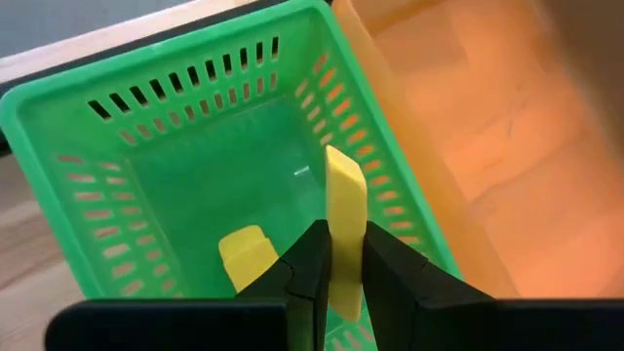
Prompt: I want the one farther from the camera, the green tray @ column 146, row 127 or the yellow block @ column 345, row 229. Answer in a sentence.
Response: The green tray is more distant.

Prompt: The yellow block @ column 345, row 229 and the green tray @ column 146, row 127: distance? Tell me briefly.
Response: Around 3.9 in, point to point.

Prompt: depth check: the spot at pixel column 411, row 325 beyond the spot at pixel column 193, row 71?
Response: no

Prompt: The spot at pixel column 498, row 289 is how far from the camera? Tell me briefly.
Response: 7.6 in.

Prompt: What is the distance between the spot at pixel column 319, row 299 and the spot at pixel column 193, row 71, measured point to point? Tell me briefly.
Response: roughly 4.0 in

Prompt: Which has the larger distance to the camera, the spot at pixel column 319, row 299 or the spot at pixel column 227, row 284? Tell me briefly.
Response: Farther: the spot at pixel column 227, row 284

